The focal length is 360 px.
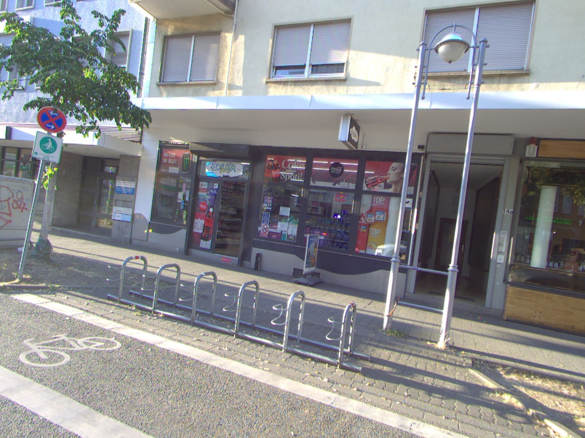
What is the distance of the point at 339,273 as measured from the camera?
8.81 meters

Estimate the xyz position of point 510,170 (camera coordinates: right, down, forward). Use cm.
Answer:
(454, -97, 740)

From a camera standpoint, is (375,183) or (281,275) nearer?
(375,183)

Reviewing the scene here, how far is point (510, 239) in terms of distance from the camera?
289 inches

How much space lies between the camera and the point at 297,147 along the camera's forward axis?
9476mm

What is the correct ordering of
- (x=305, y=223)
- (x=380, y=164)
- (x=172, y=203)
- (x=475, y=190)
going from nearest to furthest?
(x=380, y=164), (x=305, y=223), (x=172, y=203), (x=475, y=190)

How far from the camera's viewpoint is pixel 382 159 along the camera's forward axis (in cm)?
846

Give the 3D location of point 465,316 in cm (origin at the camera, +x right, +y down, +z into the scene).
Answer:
(353, 191, 720)

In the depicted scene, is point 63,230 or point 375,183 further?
point 63,230

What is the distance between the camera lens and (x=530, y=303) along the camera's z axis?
7042mm

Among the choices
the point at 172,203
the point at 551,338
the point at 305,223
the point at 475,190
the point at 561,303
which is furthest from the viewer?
the point at 475,190

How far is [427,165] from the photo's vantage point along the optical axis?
26.4 feet

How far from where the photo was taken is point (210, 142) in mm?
10716

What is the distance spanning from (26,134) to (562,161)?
14.6 metres

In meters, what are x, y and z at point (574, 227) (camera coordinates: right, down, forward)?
(11.99, 0.33, 14.93)

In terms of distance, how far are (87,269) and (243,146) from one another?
4.64 metres

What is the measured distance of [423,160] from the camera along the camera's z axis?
8097 mm

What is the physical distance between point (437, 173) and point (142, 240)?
30.2 feet

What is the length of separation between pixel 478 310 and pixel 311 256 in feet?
12.6

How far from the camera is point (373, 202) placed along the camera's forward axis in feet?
28.4

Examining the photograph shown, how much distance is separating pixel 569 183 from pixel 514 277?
204 centimetres

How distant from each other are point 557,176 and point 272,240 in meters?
6.50

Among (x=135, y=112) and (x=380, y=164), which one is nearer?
(x=135, y=112)
